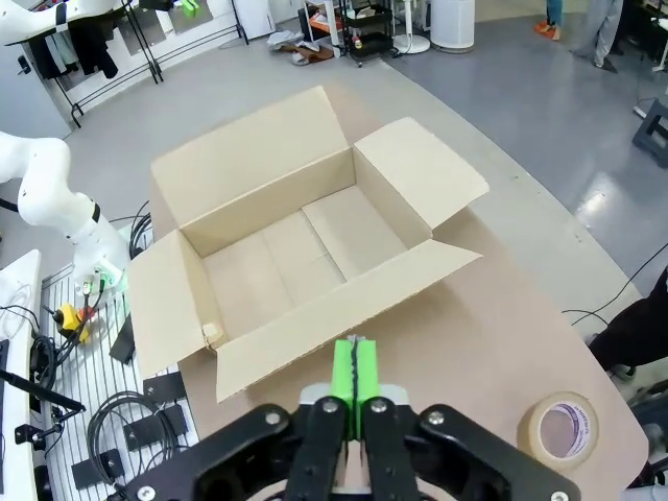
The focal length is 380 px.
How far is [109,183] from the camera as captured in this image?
2.383 metres

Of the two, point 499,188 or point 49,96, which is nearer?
point 499,188

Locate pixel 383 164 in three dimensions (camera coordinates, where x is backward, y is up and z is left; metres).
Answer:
(-0.615, 0.161, -0.083)

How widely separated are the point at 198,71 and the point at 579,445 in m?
3.880

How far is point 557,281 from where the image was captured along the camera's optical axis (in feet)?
4.853

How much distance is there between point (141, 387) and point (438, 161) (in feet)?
2.485

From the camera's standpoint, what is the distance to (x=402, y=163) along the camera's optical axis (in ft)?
1.980

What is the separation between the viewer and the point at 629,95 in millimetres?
2242

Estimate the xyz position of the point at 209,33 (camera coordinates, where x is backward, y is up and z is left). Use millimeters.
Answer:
(-3300, 2399, 1331)

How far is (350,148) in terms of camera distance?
672 mm

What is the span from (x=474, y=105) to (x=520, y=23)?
202.7 centimetres

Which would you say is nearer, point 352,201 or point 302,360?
point 302,360

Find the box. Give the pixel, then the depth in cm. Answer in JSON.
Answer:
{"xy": [282, 251], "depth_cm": 68.1}

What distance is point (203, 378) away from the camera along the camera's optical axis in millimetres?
559

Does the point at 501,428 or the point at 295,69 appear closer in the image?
the point at 501,428

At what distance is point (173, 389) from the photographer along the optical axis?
693 mm

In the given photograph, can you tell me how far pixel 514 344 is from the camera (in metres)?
0.515

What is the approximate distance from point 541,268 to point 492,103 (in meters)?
1.348
